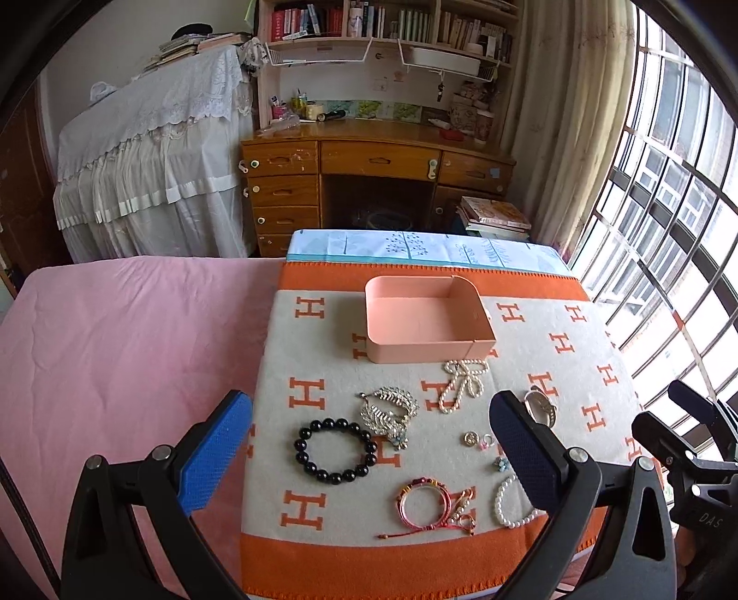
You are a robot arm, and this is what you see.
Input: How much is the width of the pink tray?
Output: Something like 181 mm.
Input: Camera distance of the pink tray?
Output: It's 436 mm away.
